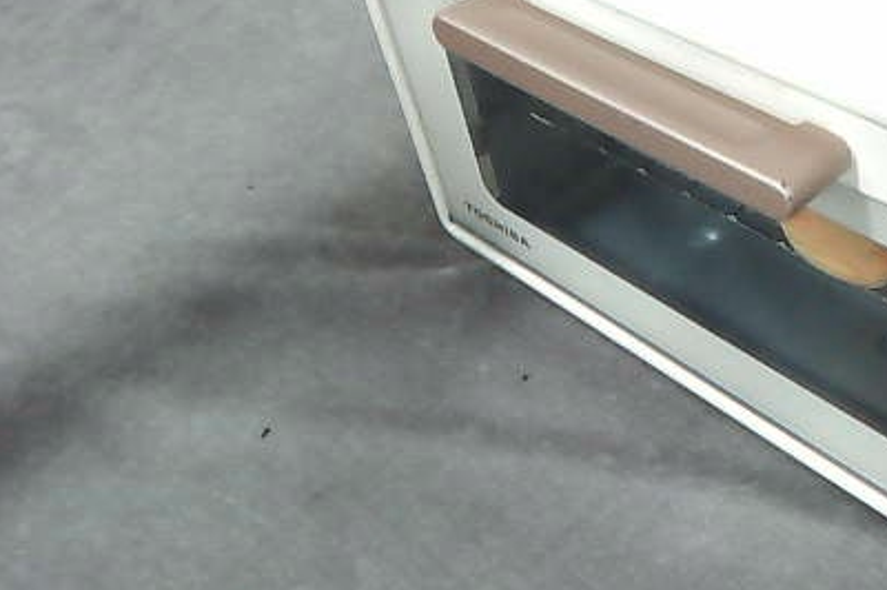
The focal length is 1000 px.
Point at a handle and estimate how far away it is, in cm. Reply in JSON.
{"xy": [763, 160], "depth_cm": 25.7}
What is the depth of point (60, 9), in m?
0.71
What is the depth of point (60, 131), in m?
0.62
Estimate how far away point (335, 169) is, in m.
0.57
